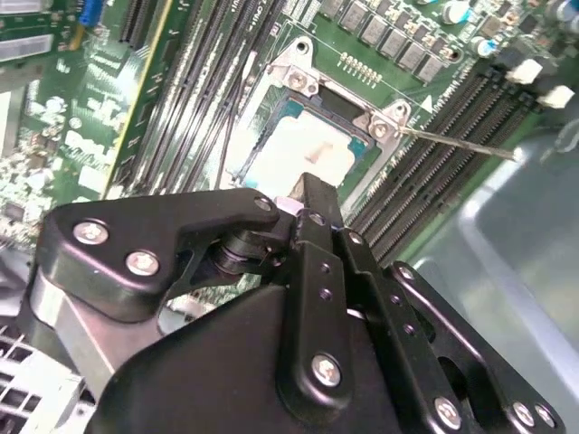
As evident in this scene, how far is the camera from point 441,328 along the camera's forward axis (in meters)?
0.11

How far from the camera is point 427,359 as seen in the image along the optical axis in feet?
0.26

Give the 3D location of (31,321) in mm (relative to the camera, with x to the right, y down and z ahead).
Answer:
(-56, 23, 77)

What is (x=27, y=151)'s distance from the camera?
19.2cm

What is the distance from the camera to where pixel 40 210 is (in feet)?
0.69

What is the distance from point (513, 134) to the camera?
7.10 inches

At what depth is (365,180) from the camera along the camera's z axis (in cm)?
19.5

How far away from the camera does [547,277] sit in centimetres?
14.3

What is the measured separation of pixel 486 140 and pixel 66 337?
0.634 feet

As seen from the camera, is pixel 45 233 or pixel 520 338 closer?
pixel 45 233

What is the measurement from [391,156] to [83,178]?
6.68 inches

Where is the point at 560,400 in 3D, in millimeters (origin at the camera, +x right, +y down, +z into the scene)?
(91, 62, 118)

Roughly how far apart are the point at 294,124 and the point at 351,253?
0.08 metres

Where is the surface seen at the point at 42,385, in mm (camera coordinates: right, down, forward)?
(-162, 113, 233)

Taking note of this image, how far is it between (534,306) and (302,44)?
5.81 inches

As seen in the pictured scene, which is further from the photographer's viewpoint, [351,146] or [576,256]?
[351,146]

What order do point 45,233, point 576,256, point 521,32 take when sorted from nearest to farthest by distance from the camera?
point 45,233, point 576,256, point 521,32

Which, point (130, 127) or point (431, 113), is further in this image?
point (431, 113)

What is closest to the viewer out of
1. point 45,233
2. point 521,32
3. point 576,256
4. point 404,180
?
point 45,233

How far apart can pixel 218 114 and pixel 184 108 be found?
0.056ft

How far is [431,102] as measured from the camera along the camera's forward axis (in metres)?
0.17

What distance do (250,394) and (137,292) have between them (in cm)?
2.7

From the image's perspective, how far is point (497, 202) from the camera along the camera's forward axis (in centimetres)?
18.5
